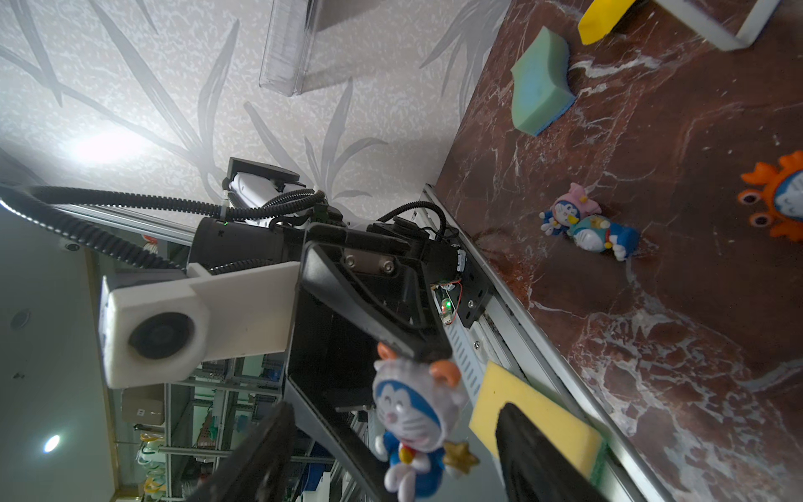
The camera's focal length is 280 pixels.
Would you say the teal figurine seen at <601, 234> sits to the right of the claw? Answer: yes
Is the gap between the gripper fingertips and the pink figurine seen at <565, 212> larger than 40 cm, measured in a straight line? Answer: no
